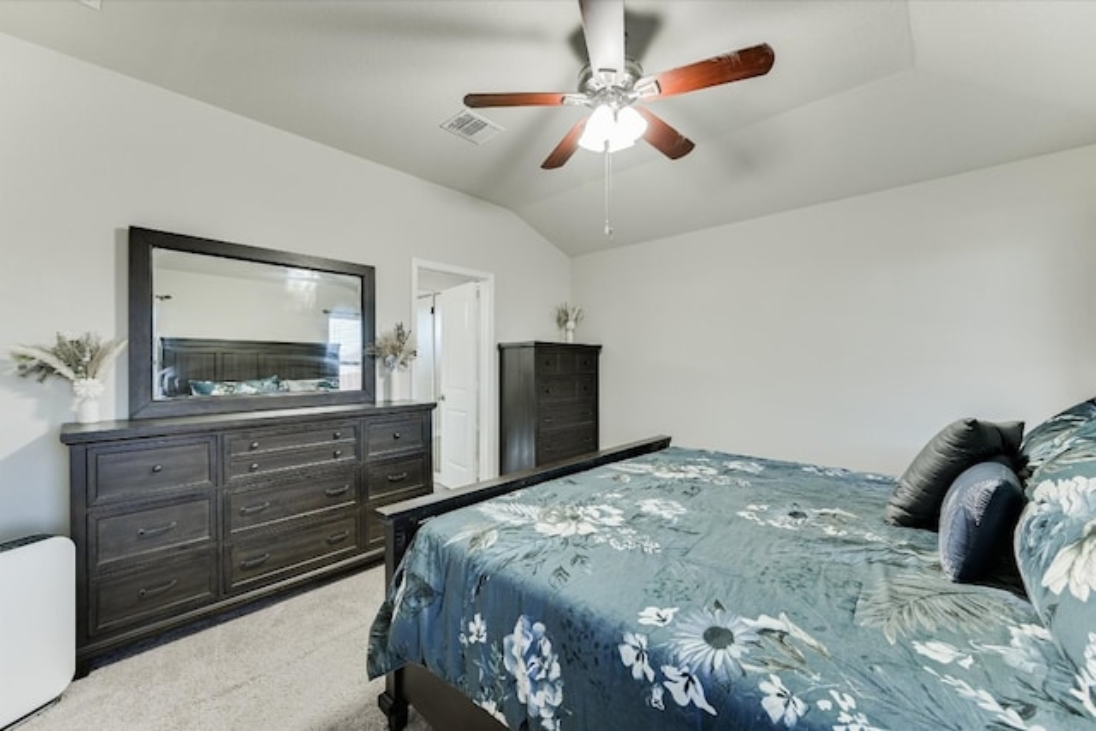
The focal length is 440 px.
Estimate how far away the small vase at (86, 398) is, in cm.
215.6
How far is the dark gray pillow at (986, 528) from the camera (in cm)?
117.4
